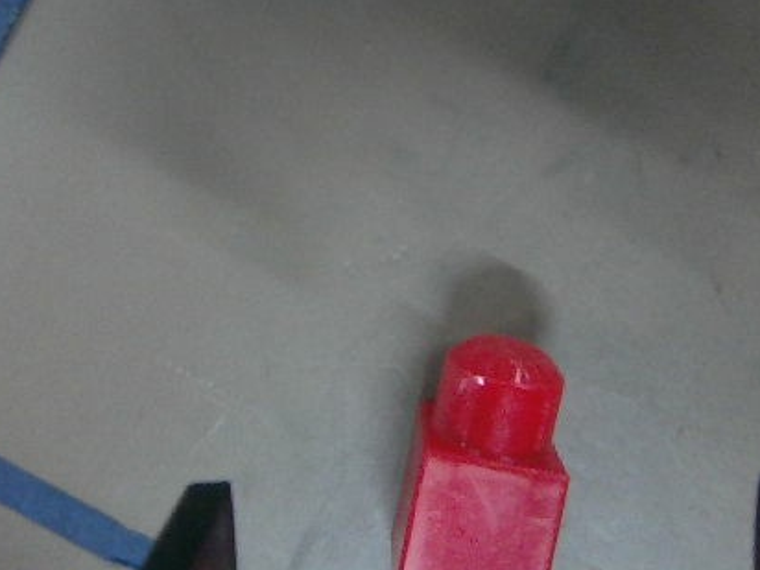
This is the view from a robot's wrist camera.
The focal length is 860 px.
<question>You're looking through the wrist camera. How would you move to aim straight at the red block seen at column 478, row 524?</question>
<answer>0.0 inches to the left / 0.5 inches down</answer>
